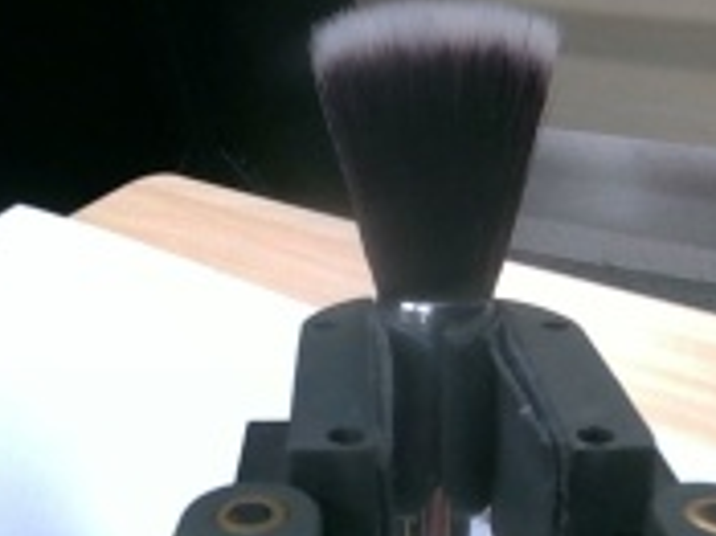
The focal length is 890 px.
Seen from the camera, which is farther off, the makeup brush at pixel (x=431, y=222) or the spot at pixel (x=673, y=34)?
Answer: The spot at pixel (x=673, y=34)
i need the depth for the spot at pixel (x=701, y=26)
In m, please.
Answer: Approximately 1.35 m
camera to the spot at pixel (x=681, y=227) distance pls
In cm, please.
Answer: Approximately 157 cm
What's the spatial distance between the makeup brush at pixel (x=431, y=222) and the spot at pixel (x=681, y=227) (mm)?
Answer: Approximately 1588 mm
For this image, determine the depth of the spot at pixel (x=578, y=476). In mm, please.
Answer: Approximately 71 mm
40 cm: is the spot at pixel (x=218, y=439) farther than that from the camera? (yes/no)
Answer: No
